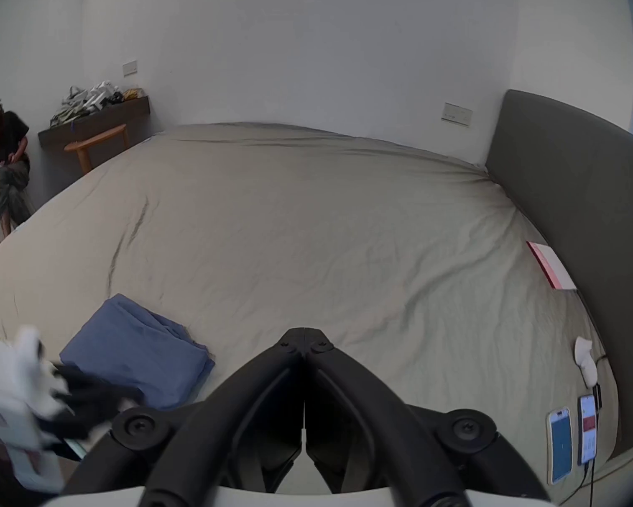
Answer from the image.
measured depth of the spot at pixel (486, 242) (cm) = 58.3
line length the spot at pixel (181, 161) to the spot at pixel (486, 242) (cm) = 113.7
d(the spot at pixel (141, 178), the spot at pixel (261, 45)) (cm) = 94.7
the spot at pixel (181, 161) z-depth (cm) = 81.8
sensor-to-spot at pixel (141, 178) distance (cm) = 69.4
the spot at pixel (279, 85) vs the spot at pixel (109, 245) nearer = spot at pixel (109, 245)
